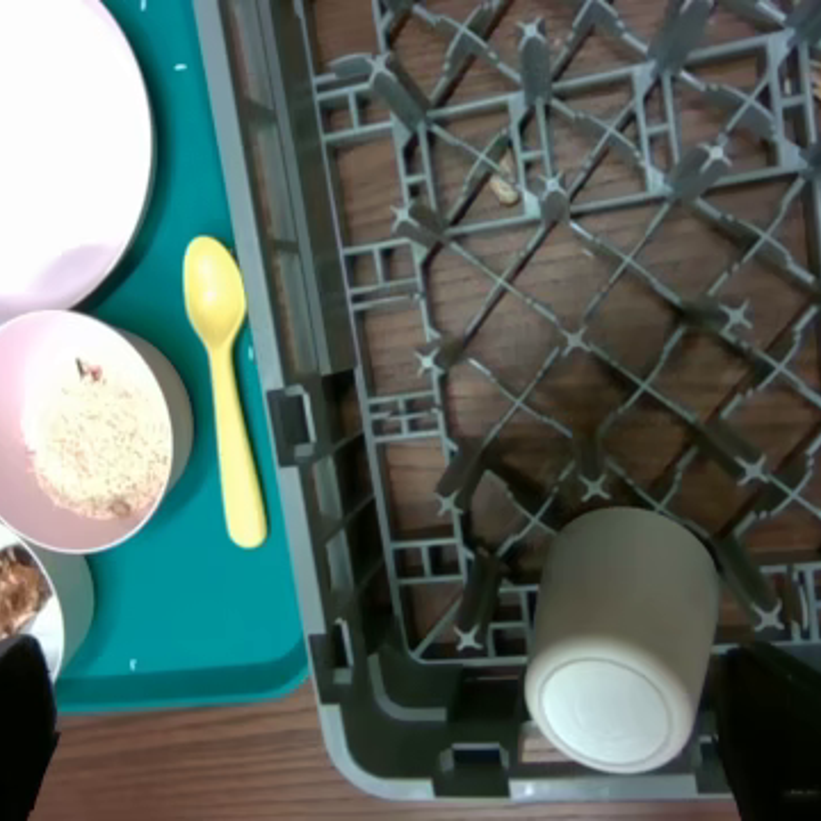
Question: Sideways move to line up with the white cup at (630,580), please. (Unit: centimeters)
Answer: I need to move sideways to line up with the white cup at (630,580), and the move is 9.0 centimeters right.

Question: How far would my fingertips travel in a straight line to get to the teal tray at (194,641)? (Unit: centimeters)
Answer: Distance from the claw tips to the teal tray at (194,641) is estimated at 34.9 centimeters.

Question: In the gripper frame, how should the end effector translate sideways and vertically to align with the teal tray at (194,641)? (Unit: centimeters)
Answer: The alignment correction needed for the teal tray at (194,641) in the tool frame is 10.7 centimeters left and 22.0 centimeters down.

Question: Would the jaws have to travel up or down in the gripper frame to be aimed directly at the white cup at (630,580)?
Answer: To aim directly at the white cup at (630,580), the end effector must shift, in its own frame, down.

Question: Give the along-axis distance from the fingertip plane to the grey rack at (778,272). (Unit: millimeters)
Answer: For the fingertips to be even with the grey rack at (778,272), the arm must advance 236 millimeters.

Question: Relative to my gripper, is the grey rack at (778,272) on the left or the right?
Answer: Relative to the gripper, the grey rack at (778,272) is on the right.

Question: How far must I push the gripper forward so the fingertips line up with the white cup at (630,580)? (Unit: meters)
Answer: Along the tool axis, the white cup at (630,580) sits beyond the tool tip by 0.151 meters.

